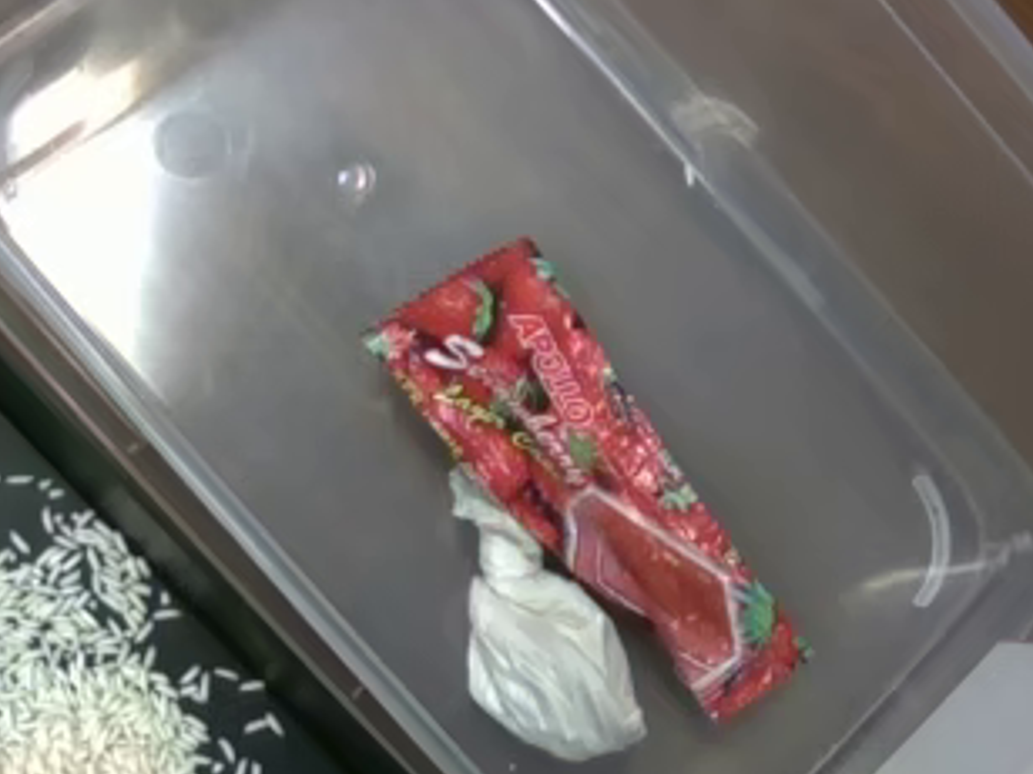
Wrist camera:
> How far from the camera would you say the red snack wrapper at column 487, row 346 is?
28.1cm
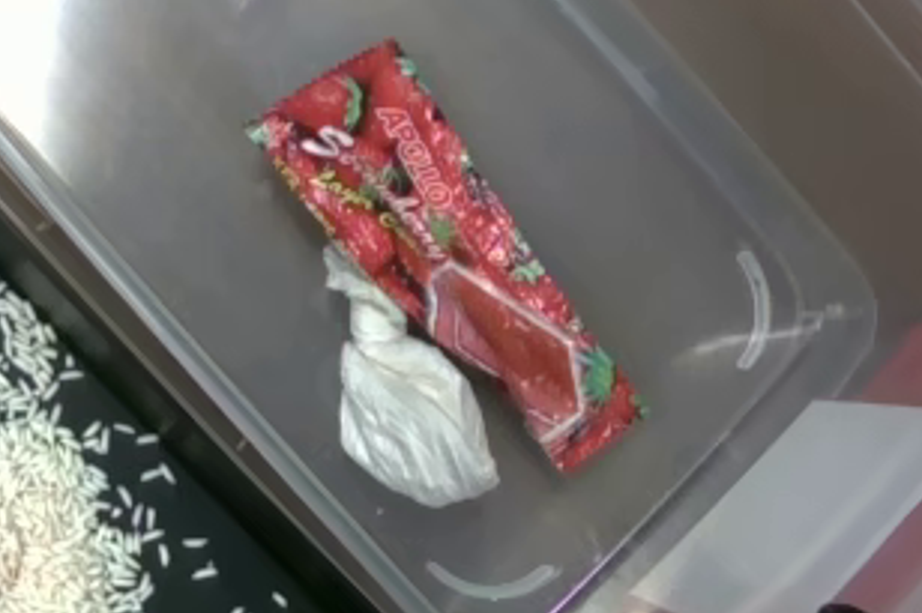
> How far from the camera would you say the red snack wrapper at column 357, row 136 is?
28.1cm
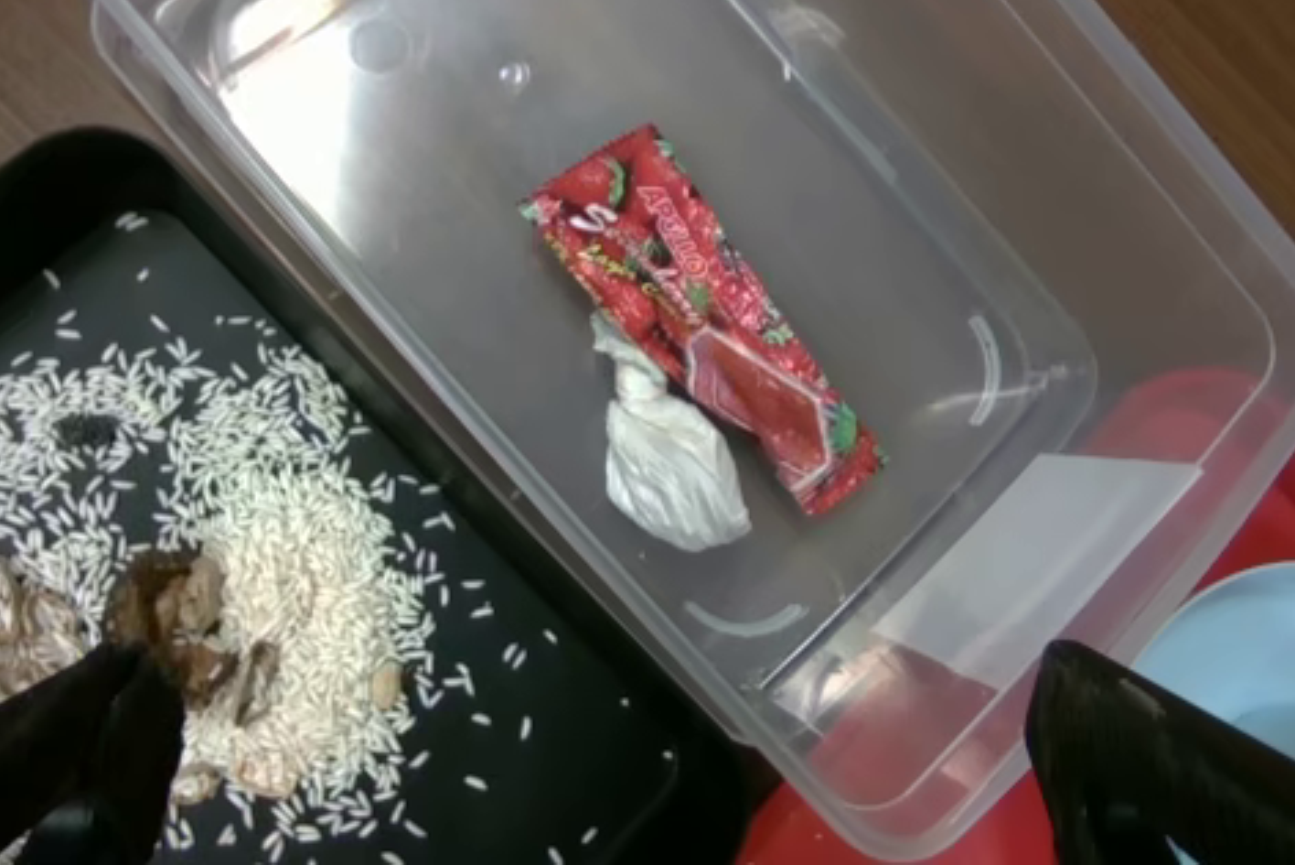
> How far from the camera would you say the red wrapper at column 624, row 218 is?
28.0cm
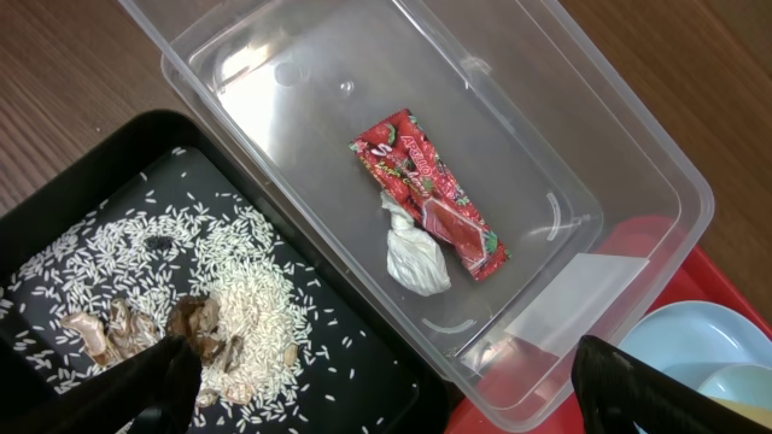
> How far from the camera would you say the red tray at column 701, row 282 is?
32.8cm
